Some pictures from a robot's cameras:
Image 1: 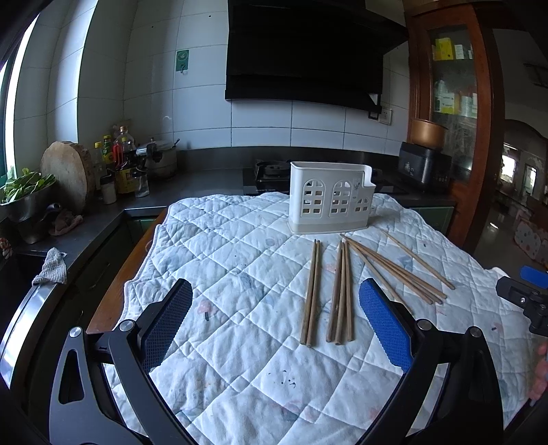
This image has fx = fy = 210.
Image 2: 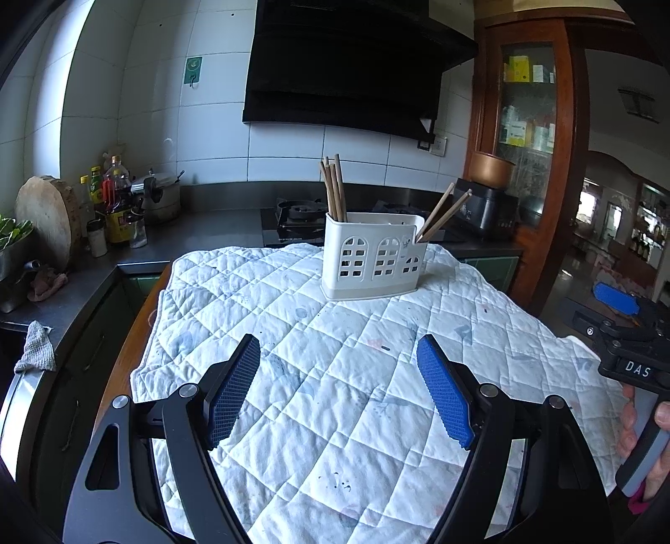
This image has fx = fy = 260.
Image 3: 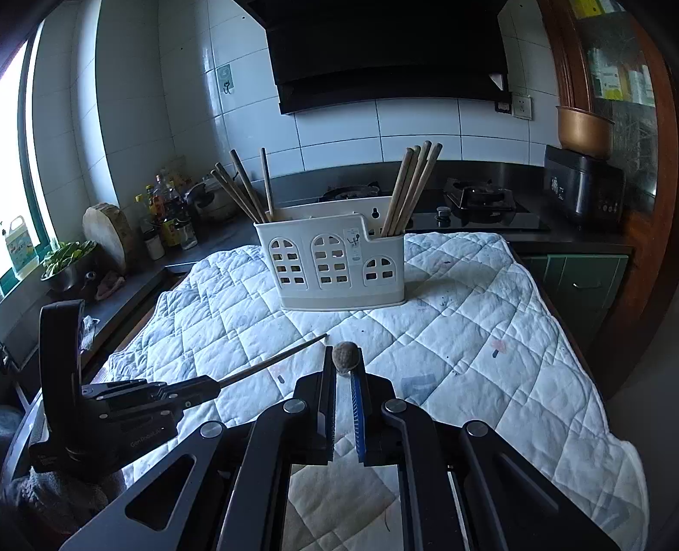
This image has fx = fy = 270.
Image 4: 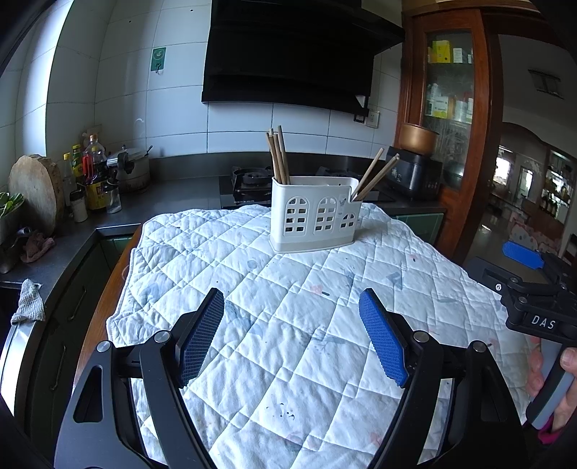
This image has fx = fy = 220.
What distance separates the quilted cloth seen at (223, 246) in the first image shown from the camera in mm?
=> About 399 mm
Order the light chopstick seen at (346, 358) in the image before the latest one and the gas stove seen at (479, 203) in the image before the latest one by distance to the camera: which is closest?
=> The light chopstick
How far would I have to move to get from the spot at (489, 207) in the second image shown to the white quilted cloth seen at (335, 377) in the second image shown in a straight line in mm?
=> About 988 mm
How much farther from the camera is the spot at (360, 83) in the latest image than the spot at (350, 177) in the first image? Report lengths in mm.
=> 581 mm
